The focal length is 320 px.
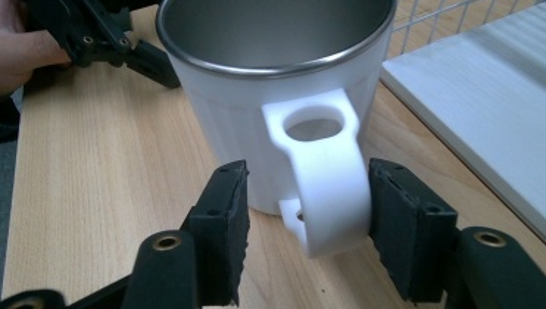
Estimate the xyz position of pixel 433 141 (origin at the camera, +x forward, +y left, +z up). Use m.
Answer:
(0.196, -0.100, 0.008)

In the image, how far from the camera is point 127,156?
214 mm

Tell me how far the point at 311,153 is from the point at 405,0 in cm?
27.0

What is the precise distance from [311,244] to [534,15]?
0.875ft

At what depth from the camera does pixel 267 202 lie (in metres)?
0.161

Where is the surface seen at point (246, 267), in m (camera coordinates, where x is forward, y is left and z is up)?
(0.161, 0.013, -0.057)

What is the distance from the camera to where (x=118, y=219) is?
0.185 metres

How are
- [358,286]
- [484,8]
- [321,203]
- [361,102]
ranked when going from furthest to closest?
[484,8], [358,286], [361,102], [321,203]

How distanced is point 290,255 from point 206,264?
9.6cm

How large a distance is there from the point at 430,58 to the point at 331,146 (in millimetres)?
176

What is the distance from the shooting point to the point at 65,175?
0.688ft

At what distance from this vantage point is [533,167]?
0.162 m

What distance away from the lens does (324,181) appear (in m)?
0.094

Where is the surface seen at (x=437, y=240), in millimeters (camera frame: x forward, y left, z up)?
(70, -37, -19)

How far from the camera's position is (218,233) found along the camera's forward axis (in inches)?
2.84

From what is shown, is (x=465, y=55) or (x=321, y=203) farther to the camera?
(x=465, y=55)

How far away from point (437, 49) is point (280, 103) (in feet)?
0.592

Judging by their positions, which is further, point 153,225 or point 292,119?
point 153,225

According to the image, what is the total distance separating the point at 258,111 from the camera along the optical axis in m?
0.105

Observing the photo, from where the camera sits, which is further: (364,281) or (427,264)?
(364,281)

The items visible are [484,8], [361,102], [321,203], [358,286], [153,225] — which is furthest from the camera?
[484,8]

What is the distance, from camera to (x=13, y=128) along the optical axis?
295mm

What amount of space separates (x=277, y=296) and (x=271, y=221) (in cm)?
3.9
